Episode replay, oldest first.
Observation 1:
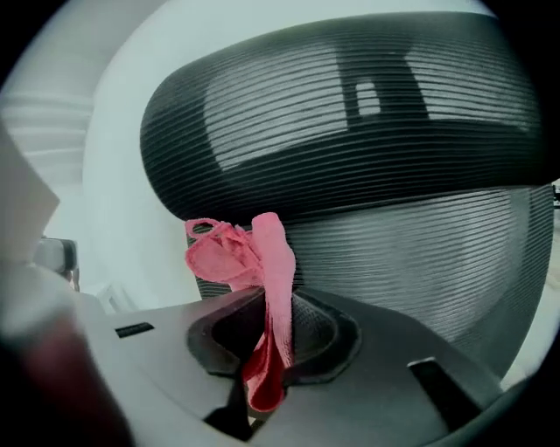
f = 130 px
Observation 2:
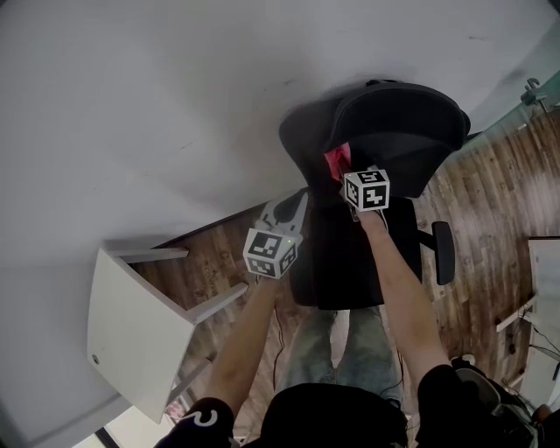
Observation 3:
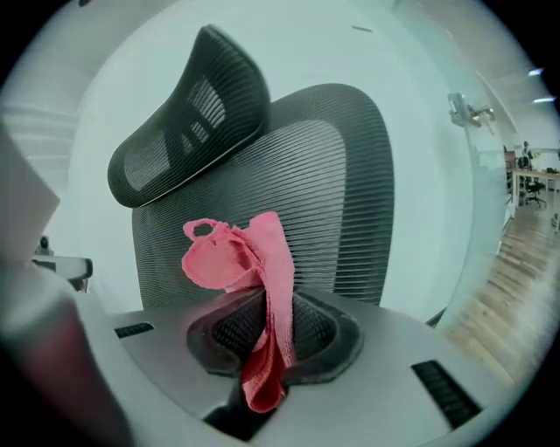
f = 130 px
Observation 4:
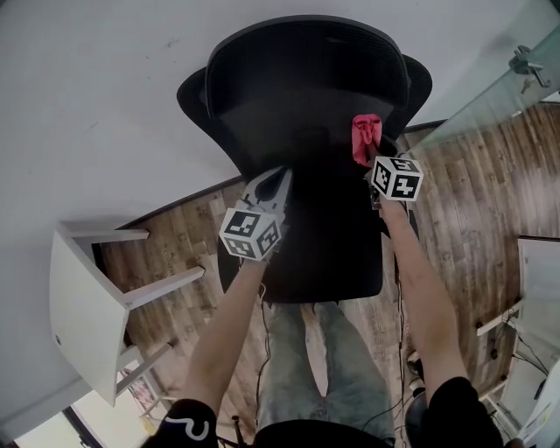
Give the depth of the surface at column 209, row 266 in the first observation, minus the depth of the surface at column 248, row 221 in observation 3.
-0.033m
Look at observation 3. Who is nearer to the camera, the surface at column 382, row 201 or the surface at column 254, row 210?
the surface at column 382, row 201
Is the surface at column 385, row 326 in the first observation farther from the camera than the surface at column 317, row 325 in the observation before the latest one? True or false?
false
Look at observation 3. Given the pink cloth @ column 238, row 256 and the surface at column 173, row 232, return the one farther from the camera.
the surface at column 173, row 232
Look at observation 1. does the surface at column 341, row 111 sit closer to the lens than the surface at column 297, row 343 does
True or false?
true
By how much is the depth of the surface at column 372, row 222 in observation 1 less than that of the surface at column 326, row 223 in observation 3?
0.028m
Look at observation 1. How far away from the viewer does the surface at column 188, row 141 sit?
0.064m
